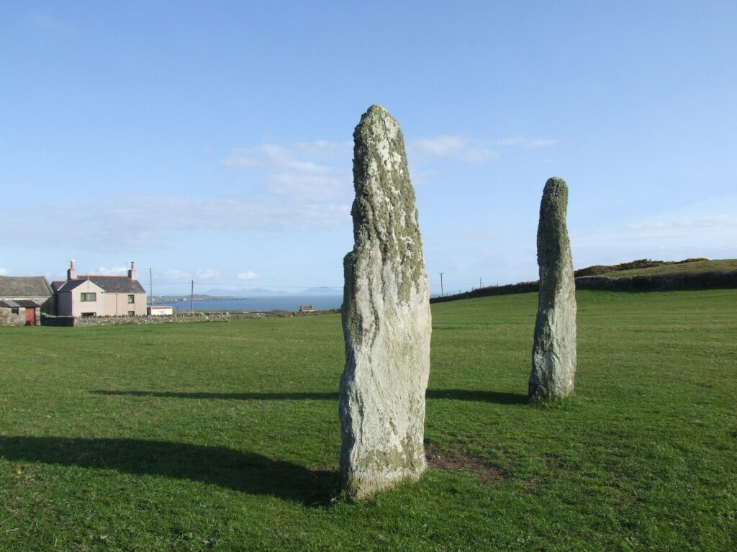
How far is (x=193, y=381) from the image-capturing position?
67.8 ft

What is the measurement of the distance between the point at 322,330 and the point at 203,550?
34030 mm

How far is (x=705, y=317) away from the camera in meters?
34.7

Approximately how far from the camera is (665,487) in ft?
28.2

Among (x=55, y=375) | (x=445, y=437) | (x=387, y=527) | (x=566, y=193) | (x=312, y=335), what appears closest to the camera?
(x=387, y=527)

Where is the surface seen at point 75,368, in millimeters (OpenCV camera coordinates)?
(-11567, 3671, 23688)

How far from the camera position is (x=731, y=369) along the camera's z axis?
713 inches

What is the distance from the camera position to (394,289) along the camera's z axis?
8.95m

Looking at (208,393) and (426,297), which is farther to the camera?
(208,393)

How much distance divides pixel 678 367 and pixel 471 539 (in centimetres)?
1467

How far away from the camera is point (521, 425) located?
12602 mm

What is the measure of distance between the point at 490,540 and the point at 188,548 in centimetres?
361

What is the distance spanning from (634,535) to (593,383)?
10523 mm

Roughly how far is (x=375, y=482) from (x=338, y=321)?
1700 inches

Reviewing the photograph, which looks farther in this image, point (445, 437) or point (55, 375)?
point (55, 375)

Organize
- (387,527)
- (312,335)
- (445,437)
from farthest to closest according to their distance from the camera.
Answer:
(312,335)
(445,437)
(387,527)

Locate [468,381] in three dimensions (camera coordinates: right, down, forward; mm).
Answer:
(3078, 3245, 18500)

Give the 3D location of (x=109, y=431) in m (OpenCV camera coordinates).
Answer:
(-5.58, 3.35, 12.92)

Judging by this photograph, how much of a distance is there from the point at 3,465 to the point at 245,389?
8.70m

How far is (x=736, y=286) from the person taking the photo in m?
51.3

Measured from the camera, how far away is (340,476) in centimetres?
873

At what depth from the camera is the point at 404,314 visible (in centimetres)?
900

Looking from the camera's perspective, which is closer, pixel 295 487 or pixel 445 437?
pixel 295 487
